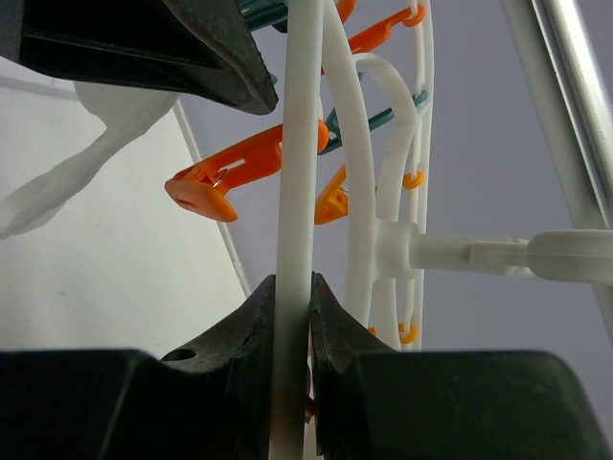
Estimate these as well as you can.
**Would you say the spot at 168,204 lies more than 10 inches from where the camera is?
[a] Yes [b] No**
a

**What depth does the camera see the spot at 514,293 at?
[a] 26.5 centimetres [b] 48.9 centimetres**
b

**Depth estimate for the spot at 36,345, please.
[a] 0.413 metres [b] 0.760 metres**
a

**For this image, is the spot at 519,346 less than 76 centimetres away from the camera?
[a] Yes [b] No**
a

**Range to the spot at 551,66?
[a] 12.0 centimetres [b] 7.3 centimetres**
a

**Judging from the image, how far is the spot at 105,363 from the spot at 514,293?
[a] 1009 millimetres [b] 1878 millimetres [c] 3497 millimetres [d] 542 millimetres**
d

